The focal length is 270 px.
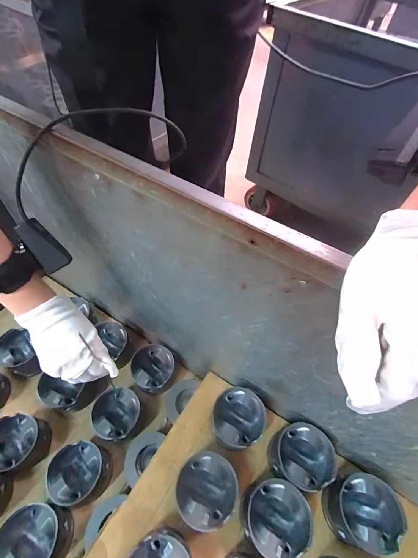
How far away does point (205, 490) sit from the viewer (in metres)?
0.41

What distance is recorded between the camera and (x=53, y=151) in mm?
342

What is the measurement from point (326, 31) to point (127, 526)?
106.3 centimetres

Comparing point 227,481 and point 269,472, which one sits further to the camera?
point 269,472

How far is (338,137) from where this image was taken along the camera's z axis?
2.732 feet

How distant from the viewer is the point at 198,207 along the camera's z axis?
0.27 m

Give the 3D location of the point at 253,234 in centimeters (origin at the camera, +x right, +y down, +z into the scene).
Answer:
(4.1, -4.1, 25.3)

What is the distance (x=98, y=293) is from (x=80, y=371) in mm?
283

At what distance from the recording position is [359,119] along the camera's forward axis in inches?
30.51

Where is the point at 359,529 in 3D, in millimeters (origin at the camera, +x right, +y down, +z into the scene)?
(203, 336, 368)

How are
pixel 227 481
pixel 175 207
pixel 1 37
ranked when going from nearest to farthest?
pixel 175 207
pixel 227 481
pixel 1 37

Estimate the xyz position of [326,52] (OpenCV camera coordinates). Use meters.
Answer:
(0.297, -0.573, 0.694)

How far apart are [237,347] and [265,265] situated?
0.19 m

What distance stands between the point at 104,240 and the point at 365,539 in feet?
1.79

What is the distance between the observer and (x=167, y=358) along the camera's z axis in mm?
572

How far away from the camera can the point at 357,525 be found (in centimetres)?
37.1

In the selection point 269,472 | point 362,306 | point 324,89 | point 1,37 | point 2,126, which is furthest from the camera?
point 1,37

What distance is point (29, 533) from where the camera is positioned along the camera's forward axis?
42.8cm

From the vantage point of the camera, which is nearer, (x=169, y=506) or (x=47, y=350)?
(x=47, y=350)

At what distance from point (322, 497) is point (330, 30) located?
37.67 inches

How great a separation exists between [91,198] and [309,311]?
30.7cm

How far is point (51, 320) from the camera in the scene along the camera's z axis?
36.0 centimetres

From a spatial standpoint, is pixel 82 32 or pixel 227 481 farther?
pixel 227 481
